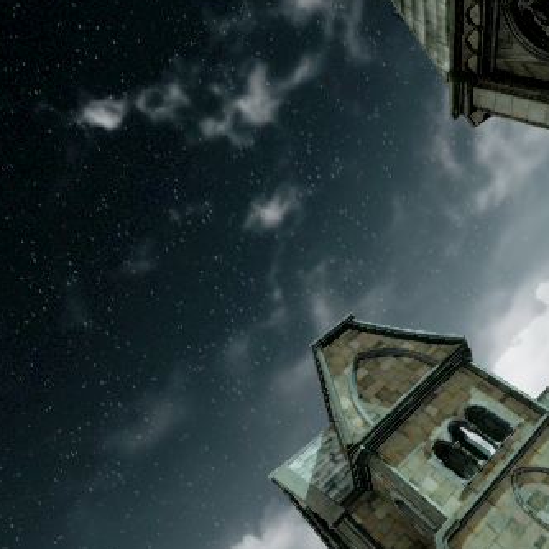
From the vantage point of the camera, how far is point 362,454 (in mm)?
18365

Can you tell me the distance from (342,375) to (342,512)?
502cm

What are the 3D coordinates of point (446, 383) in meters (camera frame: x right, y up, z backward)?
(6.91, -4.31, -20.06)

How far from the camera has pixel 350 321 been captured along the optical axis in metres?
22.7

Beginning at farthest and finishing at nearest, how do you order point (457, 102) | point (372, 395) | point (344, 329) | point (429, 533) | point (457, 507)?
point (344, 329) → point (372, 395) → point (429, 533) → point (457, 507) → point (457, 102)

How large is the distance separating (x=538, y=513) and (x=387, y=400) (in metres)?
6.37

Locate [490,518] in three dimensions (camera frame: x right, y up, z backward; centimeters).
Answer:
(696, -773, -1601)

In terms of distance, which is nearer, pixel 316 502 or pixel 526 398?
pixel 526 398

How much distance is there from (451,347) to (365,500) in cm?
684

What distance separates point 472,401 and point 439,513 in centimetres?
456

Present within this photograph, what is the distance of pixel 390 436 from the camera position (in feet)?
62.2

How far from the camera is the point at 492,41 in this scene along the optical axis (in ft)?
37.9

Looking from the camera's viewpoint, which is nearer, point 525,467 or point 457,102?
point 457,102

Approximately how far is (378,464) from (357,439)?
111 centimetres

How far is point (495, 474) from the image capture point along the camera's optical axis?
1684cm

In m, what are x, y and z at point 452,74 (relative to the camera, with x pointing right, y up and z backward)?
(4.37, 4.78, -12.15)

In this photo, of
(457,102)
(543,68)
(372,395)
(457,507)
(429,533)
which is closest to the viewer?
(543,68)

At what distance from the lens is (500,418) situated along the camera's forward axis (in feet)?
60.5

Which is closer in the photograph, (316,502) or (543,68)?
(543,68)

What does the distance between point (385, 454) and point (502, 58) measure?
13.4 metres

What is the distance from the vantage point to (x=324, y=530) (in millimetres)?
22101

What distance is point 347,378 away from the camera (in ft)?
68.6

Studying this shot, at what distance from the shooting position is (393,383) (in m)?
20.6
